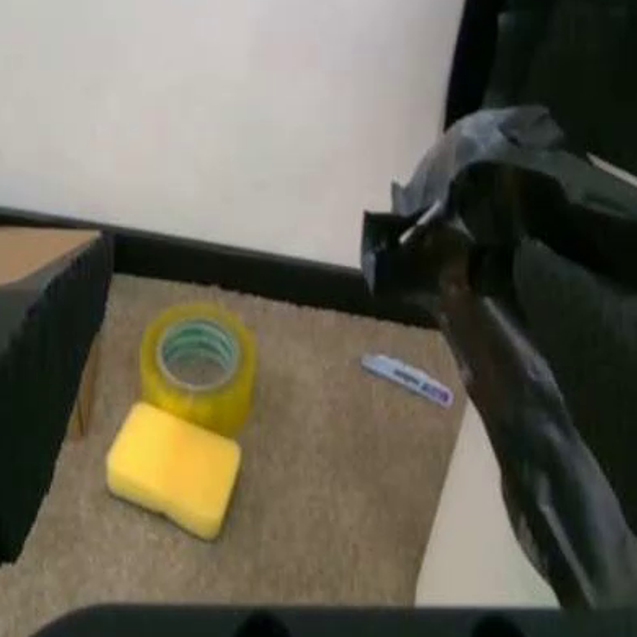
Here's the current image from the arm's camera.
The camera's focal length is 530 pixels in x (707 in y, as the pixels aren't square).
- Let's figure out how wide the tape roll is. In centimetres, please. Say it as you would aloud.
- Twelve centimetres.
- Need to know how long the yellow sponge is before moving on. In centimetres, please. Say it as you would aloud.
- Eleven centimetres.
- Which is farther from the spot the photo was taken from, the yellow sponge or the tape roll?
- The tape roll.
